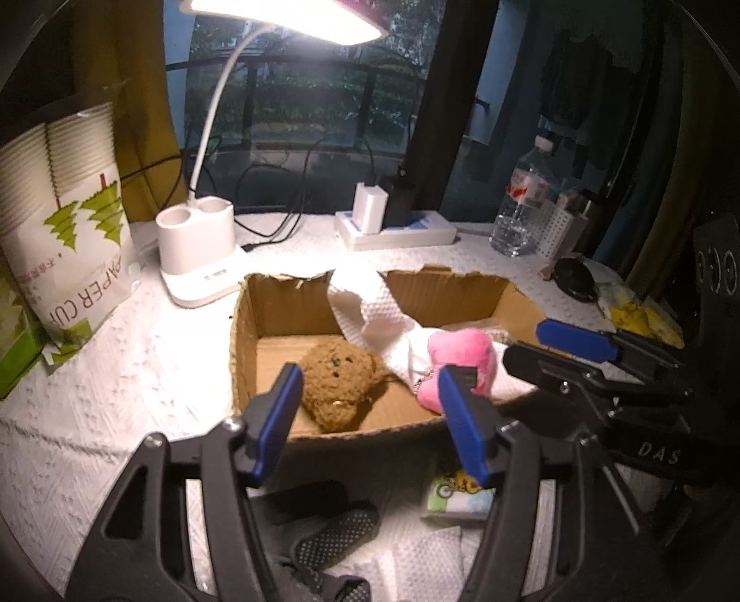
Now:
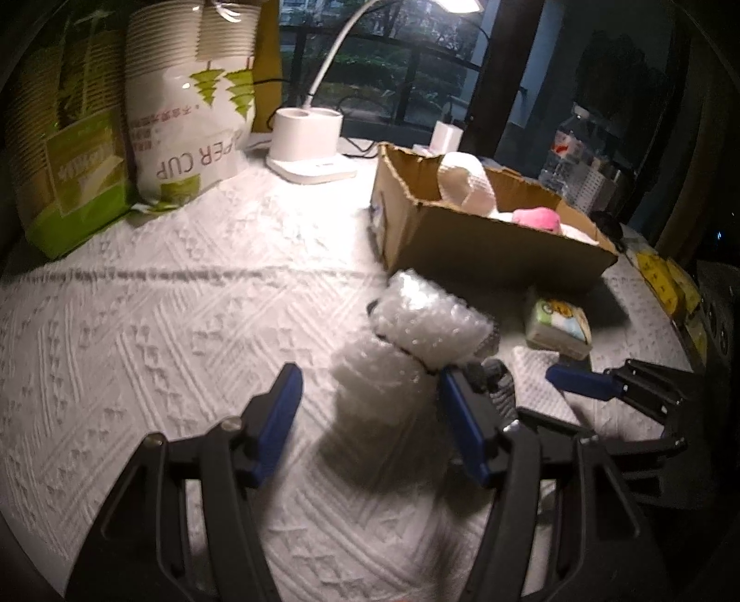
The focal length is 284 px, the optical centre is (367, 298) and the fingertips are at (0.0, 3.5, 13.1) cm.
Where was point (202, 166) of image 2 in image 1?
[86, 309]
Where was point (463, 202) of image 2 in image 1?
[361, 330]
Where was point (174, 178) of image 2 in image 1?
[65, 326]
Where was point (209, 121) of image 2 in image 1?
[77, 264]
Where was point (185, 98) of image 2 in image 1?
[47, 250]
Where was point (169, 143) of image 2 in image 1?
[47, 297]
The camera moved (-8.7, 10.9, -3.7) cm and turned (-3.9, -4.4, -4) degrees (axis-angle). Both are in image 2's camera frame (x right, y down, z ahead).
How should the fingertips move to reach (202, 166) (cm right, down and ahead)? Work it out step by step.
Match in image 1: (86, 309)
Lens distortion: too large to triangulate
Estimated depth ≈ 21.9 cm
Right of the camera ≈ -16.0 cm
Down from the camera ≈ -12.8 cm
Offset = (right, down, depth) − fingertips = (-16.0, -12.8, 21.9) − (0.0, 3.5, 13.1) = (-16.0, -16.3, 8.8) cm
Between the fingers? no
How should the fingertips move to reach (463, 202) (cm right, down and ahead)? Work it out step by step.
Match in image 1: (361, 330)
Lens distortion: too large to triangulate
Estimated depth ≈ 26.5 cm
Right of the camera ≈ 9.7 cm
Down from the camera ≈ -9.8 cm
Offset = (right, down, depth) − fingertips = (9.7, -9.8, 26.5) − (0.0, 3.5, 13.1) = (9.7, -13.3, 13.4) cm
Between the fingers? no
